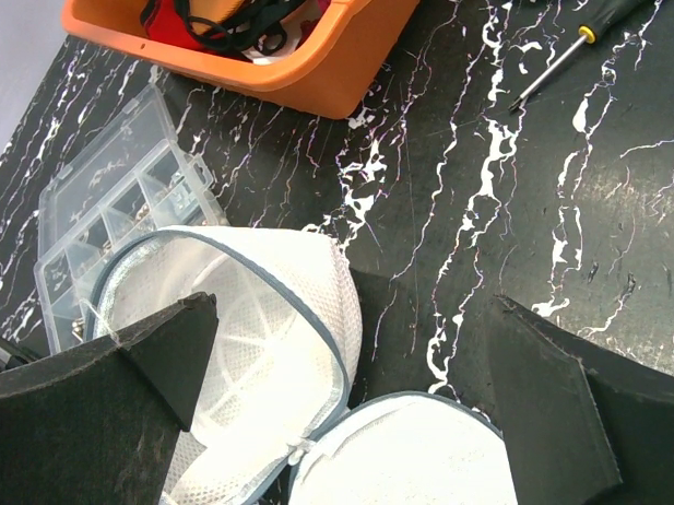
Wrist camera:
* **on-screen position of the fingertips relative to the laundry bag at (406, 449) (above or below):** above
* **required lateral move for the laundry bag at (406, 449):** right
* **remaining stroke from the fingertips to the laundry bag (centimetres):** 0.8
